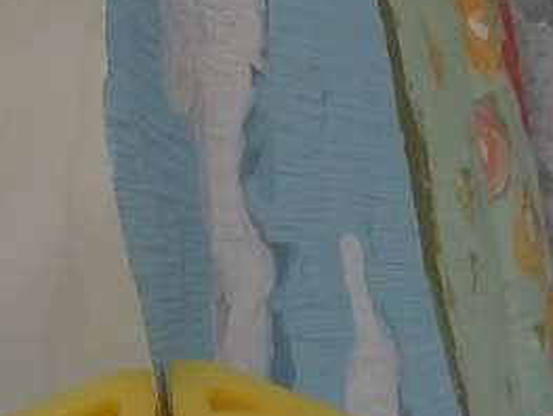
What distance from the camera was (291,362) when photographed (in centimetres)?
13.0

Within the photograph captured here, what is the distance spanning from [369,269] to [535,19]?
0.25 metres

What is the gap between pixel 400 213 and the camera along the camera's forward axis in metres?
0.17

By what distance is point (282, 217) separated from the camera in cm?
13.2

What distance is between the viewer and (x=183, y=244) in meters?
0.10

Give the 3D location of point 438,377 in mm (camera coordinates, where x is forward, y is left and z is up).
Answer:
(184, -33, -34)

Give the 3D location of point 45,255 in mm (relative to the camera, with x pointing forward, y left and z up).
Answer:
(258, 73, -15)

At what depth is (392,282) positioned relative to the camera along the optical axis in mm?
166

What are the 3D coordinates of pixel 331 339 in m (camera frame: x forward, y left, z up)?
(0.142, -0.008, -0.021)

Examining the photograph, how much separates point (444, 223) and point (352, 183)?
0.173ft

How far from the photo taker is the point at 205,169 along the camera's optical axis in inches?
4.41

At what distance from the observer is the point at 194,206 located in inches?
4.25

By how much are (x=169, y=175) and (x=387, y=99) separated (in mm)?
81

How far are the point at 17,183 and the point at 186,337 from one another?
17.3 cm

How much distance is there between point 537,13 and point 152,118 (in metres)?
0.30

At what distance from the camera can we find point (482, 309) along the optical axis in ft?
0.73

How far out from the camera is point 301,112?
5.54 inches
